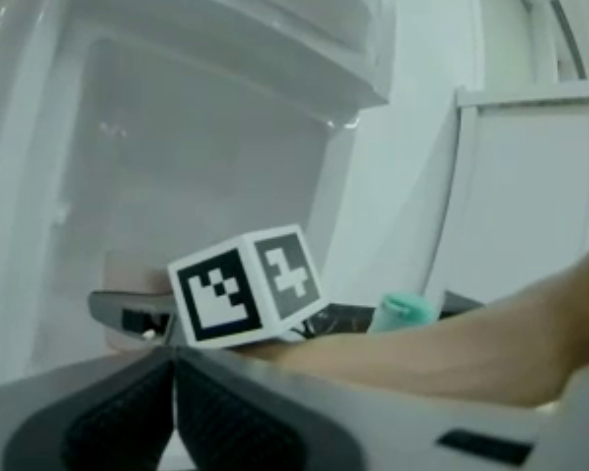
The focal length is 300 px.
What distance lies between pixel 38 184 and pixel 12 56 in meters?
0.089

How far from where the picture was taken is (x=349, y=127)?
307mm

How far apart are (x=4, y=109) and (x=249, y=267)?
0.168 meters

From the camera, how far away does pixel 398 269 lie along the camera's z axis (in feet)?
2.863

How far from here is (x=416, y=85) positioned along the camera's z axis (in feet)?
2.489

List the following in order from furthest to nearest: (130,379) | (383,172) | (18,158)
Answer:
1. (383,172)
2. (18,158)
3. (130,379)

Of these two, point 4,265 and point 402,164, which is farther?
point 402,164

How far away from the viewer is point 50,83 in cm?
13.1

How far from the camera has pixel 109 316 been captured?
0.228 m

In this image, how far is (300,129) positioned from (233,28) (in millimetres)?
116

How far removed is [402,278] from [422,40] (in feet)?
2.147

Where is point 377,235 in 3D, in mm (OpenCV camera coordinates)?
(207, 1, 783)

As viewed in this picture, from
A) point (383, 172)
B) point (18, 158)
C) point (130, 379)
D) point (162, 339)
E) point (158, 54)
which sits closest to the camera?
point (130, 379)

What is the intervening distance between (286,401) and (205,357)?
0.036 m

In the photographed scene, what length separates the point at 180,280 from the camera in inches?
7.38

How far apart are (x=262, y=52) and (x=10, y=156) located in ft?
0.653

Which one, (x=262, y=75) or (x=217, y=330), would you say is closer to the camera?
(x=217, y=330)

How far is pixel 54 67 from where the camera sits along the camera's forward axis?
0.424 ft

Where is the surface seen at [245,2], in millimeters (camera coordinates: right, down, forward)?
(-22, -154, 164)

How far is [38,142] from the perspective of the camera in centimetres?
13.8

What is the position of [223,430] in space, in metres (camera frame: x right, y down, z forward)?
(-0.017, 0.060, 0.082)

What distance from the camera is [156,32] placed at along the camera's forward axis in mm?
170

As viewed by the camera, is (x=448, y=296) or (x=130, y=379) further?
(x=448, y=296)
